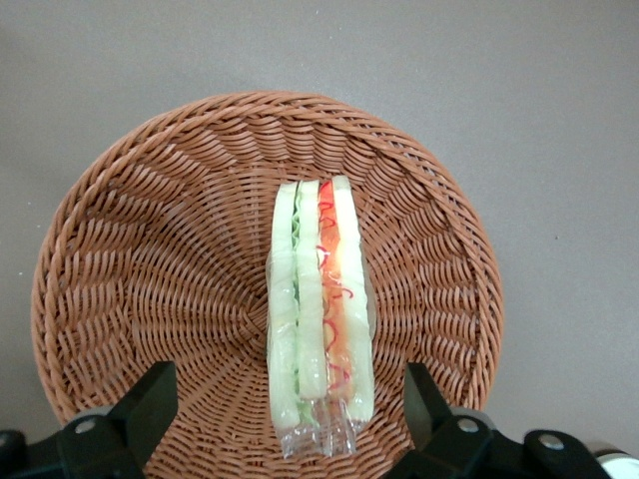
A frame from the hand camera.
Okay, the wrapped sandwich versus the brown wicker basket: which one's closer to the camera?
The wrapped sandwich.
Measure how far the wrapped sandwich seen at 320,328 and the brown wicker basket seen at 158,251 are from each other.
148 mm.
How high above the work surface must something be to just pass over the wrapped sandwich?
138 mm.
